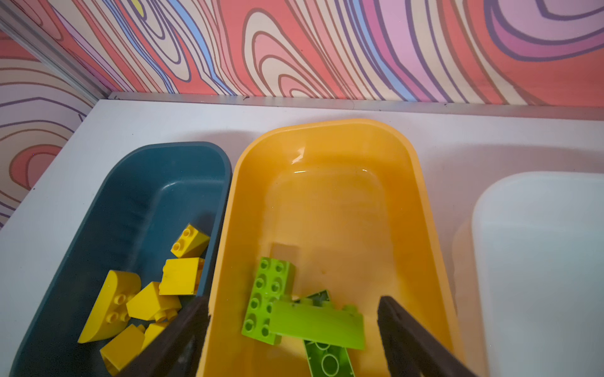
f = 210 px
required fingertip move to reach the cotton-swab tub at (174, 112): No cotton-swab tub in view.
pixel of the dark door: No dark door visible.
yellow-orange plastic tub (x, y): (326, 126)
